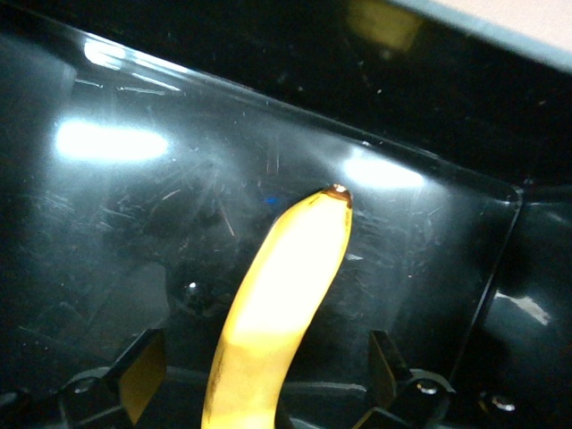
left-right and up-down from the gripper's centerline to the banana at (286, 295) ... Right: 0.9 centimetres; up: 3.0 centimetres
